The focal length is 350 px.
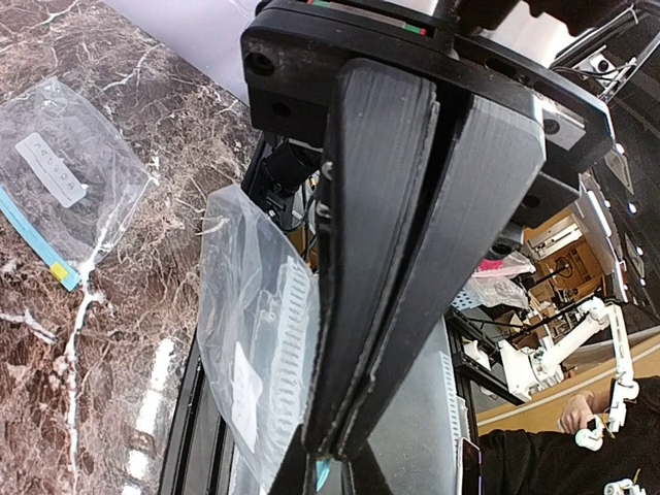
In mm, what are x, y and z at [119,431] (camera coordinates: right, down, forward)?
(-146, 132, 204)

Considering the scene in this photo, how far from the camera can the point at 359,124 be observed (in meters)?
0.062

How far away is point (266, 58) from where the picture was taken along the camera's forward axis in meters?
0.075

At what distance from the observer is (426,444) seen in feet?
1.471

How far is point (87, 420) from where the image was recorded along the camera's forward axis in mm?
191

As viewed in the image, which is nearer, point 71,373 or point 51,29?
point 71,373

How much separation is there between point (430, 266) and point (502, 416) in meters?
2.342

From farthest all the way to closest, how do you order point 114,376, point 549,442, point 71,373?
point 549,442, point 114,376, point 71,373

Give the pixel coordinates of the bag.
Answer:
(249,330)

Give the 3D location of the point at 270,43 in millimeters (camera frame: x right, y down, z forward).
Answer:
(-11, -45, 68)

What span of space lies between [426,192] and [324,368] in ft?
0.126

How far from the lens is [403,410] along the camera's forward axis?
17.89 inches

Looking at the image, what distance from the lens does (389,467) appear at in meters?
0.375

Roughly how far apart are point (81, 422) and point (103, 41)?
477 millimetres

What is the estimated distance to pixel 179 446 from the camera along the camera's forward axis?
232 millimetres

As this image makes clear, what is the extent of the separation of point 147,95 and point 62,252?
26.3 centimetres

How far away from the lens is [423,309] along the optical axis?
6.1 cm

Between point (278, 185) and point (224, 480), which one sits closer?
point (224, 480)
